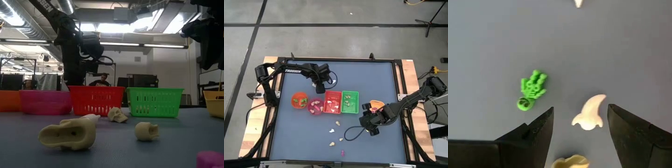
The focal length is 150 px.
1. Determine the additional camera distance of the point at <468, 133> over the point at <614, 40>. (Unit: meters)
About 0.022 m.
2. So how far is the green trinket at <532, 90> from the point at <468, 133> (meters)?
About 0.078 m.
3. camera to the white trinket at <589, 113> distance pls
(Unit: meters)
About 0.118 m.
4. depth from camera for the green trinket at <532, 90>
(Unit: meters)
About 0.120 m.
5. Give the 3D distance separating the point at <598, 114> and the white trinket at <589, 113>. (Unit: meters)
About 0.014 m.
6. Depth reading at the point at <598, 114> (meters)?
About 0.128 m.
